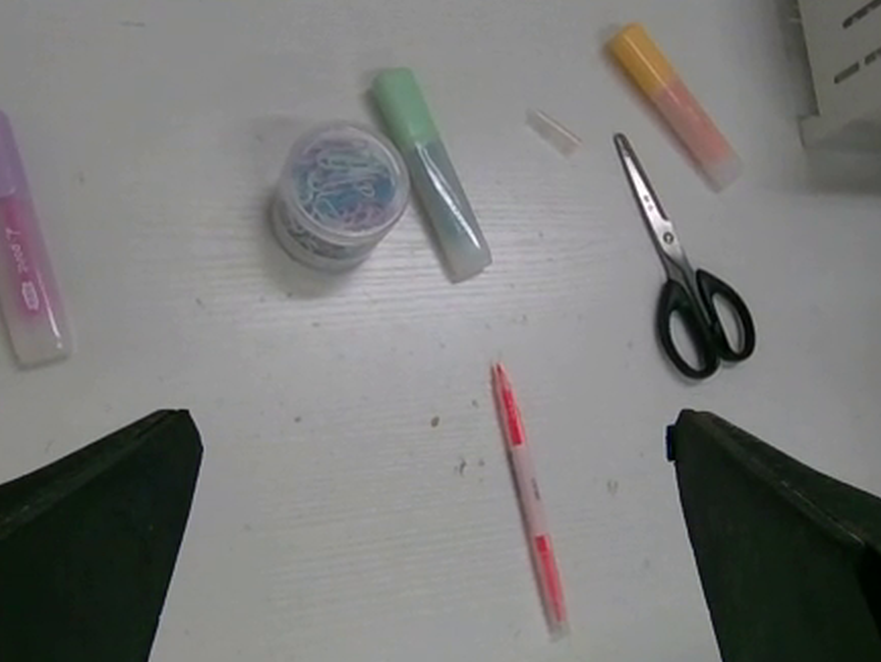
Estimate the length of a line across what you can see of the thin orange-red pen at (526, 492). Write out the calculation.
True span ≈ 14.5 cm
Opposite edges: (496, 365), (561, 635)
Span in the image = sqrt((561 - 496)^2 + (635 - 365)^2) = 278 px
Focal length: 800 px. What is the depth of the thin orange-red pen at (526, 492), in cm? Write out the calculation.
Depth = focal length * true span / span in the image = 800 * 14.5 / 278 = 41.7 cm
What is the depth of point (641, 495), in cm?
44.7
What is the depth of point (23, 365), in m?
0.351
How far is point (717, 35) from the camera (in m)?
0.537
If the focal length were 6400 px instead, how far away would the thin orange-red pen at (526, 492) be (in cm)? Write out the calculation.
Depth = focal length * true span / span in the image = 6400 * 14.5 / 278 = 333.8 cm
